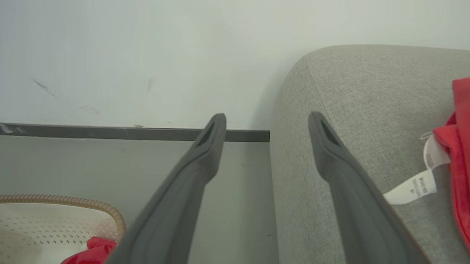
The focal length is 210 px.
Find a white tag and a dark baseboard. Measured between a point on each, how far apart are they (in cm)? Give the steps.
White tag: pixel (417, 186), depth ≈ 13.1 cm
Dark baseboard: pixel (73, 132), depth ≈ 54.7 cm
Gap in the image plane ≈ 61.6 cm
Depth gap = 54.7 − 13.1 = 41.6 cm
Distance = √(gap in the image plane² + depth gap²) = √(61.6² + 41.6²) = 74.3 cm
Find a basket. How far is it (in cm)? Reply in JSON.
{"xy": [42, 225], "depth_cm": 31.5}
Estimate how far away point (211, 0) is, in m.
0.345
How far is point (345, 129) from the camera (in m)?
0.204
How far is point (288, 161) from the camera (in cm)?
27.3
